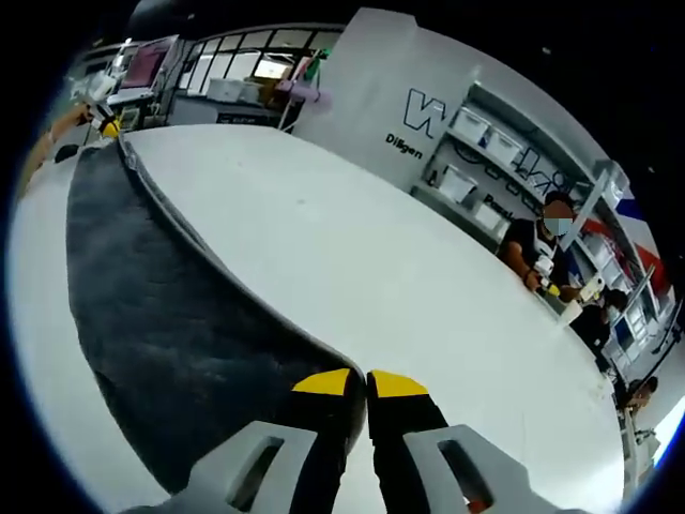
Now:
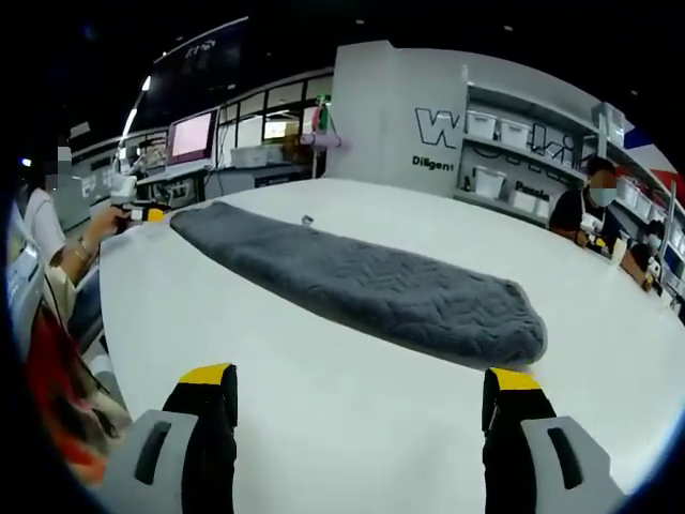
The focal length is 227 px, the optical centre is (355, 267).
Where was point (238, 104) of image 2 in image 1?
[242, 35]
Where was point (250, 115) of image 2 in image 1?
[252, 49]
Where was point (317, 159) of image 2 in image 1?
[289, 108]
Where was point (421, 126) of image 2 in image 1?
[408, 107]
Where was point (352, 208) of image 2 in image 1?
[242, 166]
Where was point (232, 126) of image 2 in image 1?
[227, 56]
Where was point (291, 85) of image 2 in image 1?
[300, 31]
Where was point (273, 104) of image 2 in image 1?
[276, 45]
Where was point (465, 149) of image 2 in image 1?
[444, 143]
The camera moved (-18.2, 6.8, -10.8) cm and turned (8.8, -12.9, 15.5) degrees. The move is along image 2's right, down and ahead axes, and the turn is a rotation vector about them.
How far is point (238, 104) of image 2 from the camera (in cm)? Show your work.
Match in image 1: (242, 35)
Lens distortion: too large to triangulate
Depth ≈ 376.0 cm
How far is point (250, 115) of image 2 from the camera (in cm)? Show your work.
Match in image 1: (252, 49)
Lens distortion: too large to triangulate
Depth ≈ 375.5 cm
